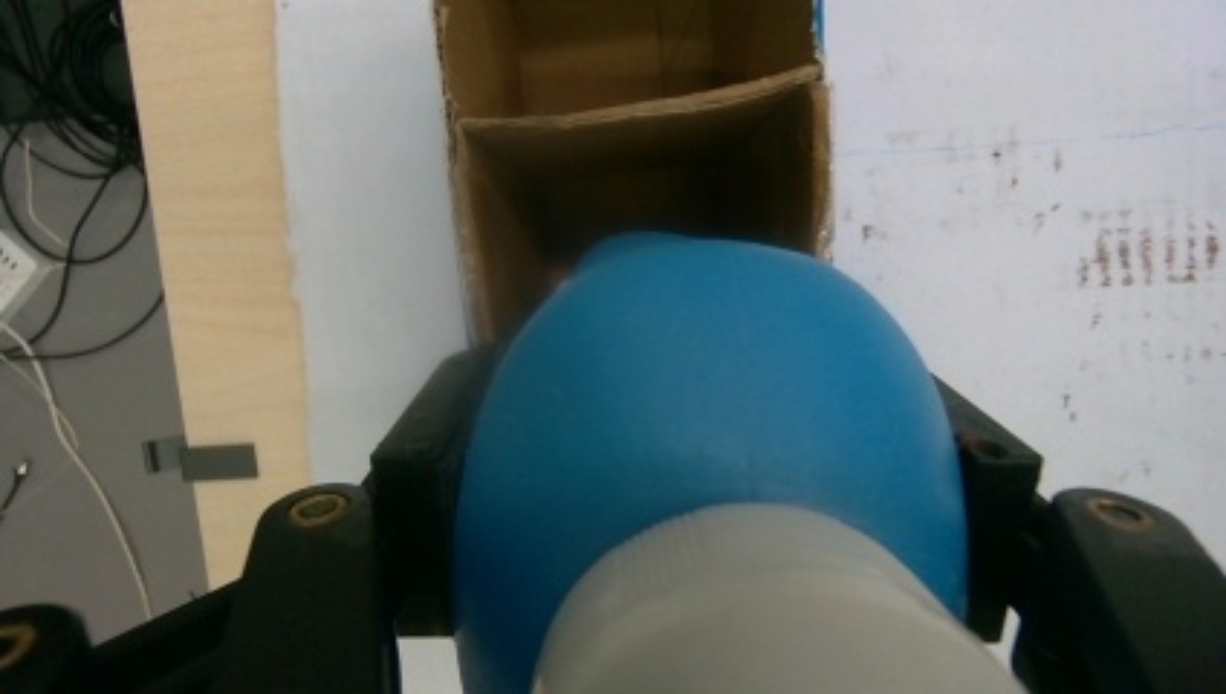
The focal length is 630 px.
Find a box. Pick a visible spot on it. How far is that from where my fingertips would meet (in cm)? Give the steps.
Where the fingertips would meet: pixel (666, 389), depth: about 11.4 cm
Box: pixel (640, 108), depth: about 16.8 cm
Forward = object depth - fingertip depth = 16.8 - 11.4 = 5.4 cm
Right of the fingertips: about -0.2 cm
Down from the fingertips: about -7.2 cm
Distance = sqrt(forward^2 + right^2 + down^2) = sqrt(5.4^2 + (-0.2)^2 + (-7.2)^2) = 9.0 cm
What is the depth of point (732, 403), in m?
0.069
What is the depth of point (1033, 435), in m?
0.347
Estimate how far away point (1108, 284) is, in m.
0.341
